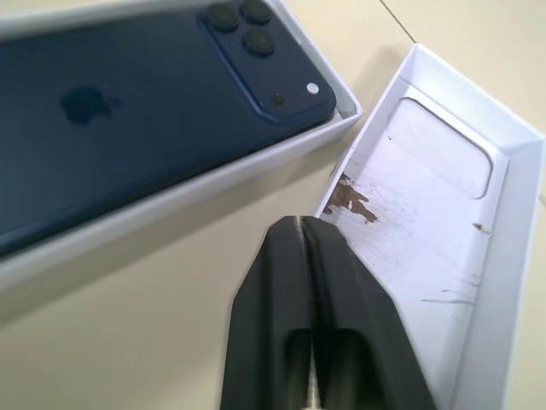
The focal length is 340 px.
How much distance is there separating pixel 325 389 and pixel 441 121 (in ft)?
0.655

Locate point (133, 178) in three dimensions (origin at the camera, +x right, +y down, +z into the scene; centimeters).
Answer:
(-4.9, -1.0, 12.1)

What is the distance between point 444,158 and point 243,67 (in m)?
0.131

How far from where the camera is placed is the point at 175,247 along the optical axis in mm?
136

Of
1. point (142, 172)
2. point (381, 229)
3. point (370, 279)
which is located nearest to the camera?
point (370, 279)

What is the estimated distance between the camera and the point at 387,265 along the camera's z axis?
0.537 feet

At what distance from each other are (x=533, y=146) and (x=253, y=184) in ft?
0.595

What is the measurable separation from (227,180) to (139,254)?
0.046m

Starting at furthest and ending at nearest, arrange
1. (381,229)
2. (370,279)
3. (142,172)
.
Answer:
(381,229)
(142,172)
(370,279)

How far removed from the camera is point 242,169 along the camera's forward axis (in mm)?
144

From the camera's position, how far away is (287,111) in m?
0.154

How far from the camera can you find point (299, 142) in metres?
0.157

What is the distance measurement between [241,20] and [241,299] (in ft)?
0.494

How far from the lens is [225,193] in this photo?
0.500 feet

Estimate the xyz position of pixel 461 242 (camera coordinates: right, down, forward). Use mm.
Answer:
(105, 20, 182)

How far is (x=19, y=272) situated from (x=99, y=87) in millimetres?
75

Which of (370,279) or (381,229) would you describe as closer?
(370,279)

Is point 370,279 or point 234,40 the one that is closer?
point 370,279

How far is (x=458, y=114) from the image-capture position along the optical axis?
0.717 ft

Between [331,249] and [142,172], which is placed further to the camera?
[142,172]

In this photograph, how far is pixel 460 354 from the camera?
15.6cm

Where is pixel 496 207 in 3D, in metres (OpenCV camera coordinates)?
(0.136, 0.002, 0.200)

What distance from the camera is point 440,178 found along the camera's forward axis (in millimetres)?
196
